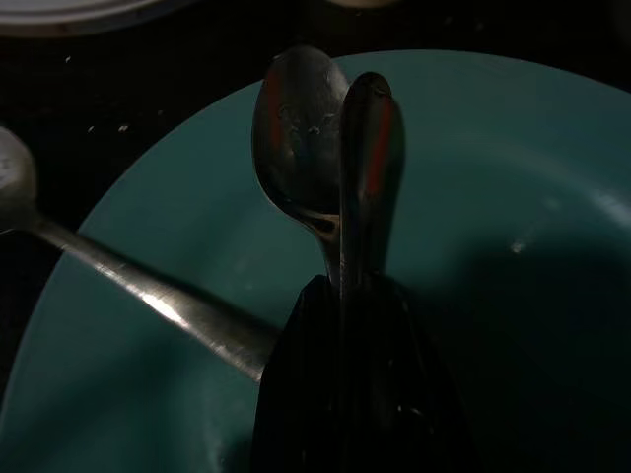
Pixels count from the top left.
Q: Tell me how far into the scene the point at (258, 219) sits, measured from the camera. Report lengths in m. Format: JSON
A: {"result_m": 0.123}
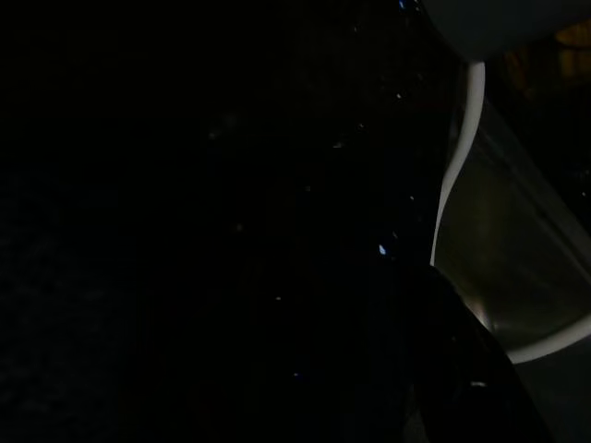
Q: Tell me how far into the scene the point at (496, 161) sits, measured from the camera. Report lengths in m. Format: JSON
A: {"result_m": 0.347}
